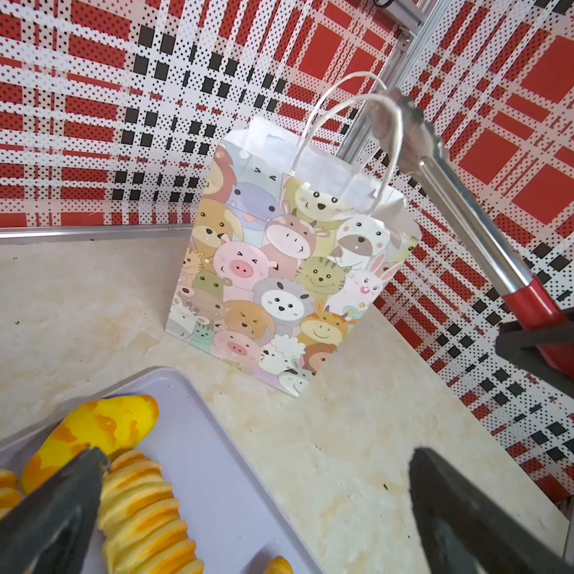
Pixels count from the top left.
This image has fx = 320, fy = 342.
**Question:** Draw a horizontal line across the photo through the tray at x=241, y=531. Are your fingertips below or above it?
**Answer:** Above.

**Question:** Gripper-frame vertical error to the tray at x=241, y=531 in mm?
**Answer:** 265 mm down.

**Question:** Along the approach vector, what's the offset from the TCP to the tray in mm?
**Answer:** 124 mm.

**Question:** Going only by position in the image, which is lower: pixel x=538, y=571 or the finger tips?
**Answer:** Pixel x=538, y=571.

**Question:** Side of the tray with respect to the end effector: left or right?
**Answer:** Left.

